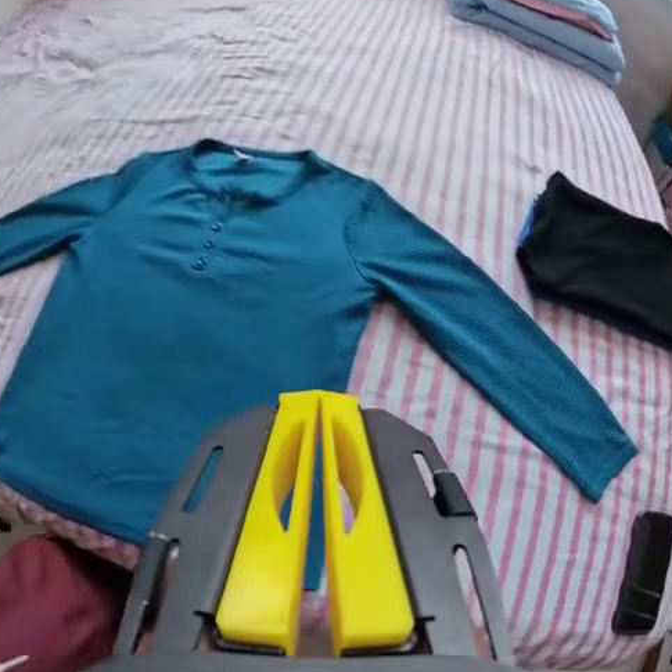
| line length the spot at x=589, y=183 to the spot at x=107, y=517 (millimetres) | 1145 |
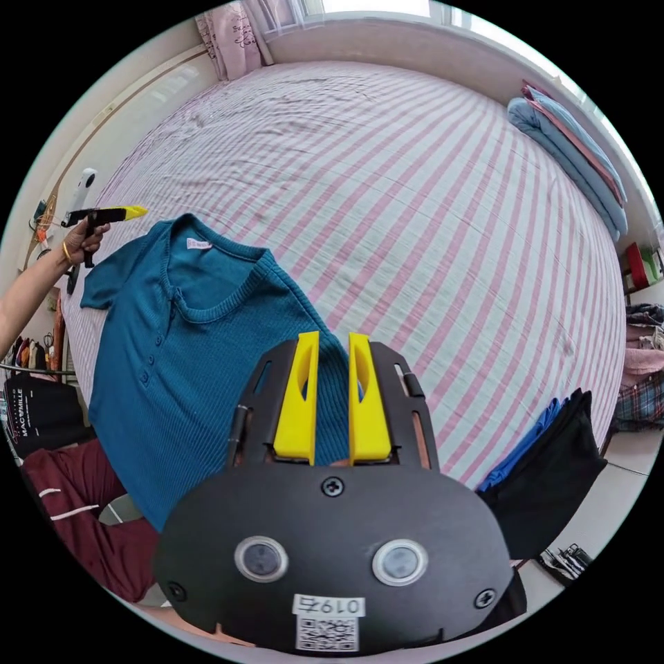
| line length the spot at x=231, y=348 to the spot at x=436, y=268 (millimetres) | 281 |
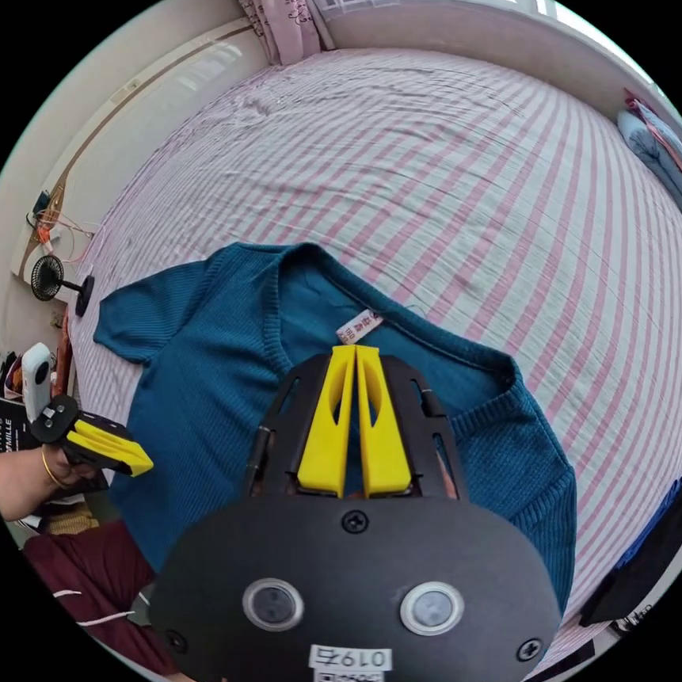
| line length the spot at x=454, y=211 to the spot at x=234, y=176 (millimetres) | 423 |
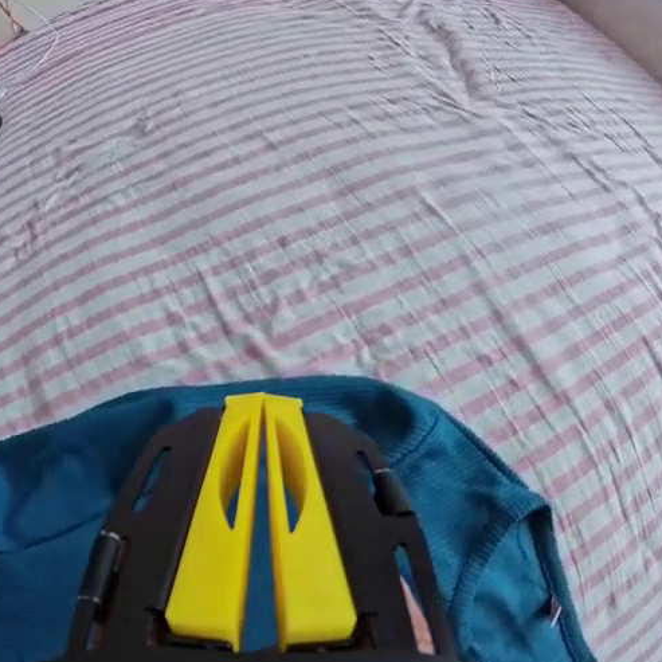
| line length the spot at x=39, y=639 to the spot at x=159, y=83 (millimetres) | 826 |
